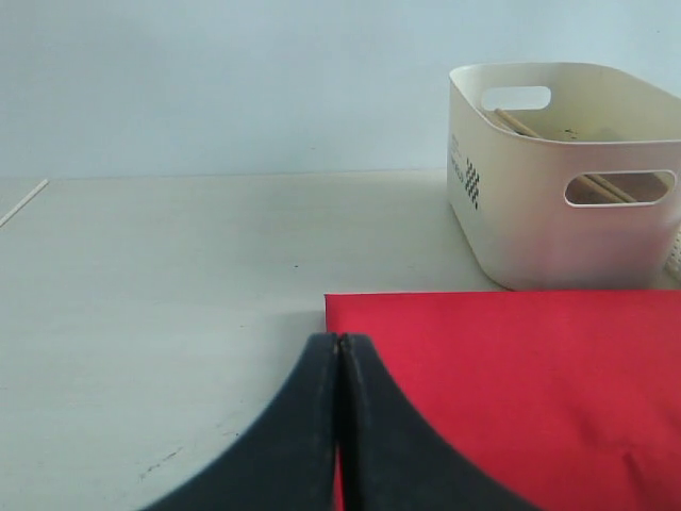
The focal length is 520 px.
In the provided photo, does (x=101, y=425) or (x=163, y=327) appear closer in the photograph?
(x=101, y=425)

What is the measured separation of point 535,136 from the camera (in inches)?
24.05

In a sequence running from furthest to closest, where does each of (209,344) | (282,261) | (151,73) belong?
(151,73)
(282,261)
(209,344)

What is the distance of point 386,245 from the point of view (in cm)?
53.7

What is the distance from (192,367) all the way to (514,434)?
0.228 metres

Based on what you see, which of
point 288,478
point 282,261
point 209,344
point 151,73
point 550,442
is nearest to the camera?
point 288,478

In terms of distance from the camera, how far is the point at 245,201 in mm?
634

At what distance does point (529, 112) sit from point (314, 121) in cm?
26.1

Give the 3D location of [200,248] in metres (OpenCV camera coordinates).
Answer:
(-0.142, 0.017, 0.540)

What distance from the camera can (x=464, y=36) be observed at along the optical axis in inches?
24.80

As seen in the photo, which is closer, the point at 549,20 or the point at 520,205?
the point at 520,205

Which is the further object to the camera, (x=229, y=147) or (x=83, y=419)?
(x=229, y=147)

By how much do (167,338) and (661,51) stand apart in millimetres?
656

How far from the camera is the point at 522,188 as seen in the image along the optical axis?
16.04 inches

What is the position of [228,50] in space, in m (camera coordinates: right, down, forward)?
(-0.132, -0.216, 0.626)

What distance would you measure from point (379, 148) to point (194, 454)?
0.470 m

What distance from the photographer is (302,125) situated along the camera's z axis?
67.8 cm

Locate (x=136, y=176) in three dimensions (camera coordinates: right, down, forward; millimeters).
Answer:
(-270, -75, 705)

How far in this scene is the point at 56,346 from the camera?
1.366 ft

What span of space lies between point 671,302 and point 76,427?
17.74 inches

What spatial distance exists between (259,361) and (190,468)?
0.310ft

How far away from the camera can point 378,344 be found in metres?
0.384

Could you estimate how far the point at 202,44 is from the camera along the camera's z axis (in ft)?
2.040
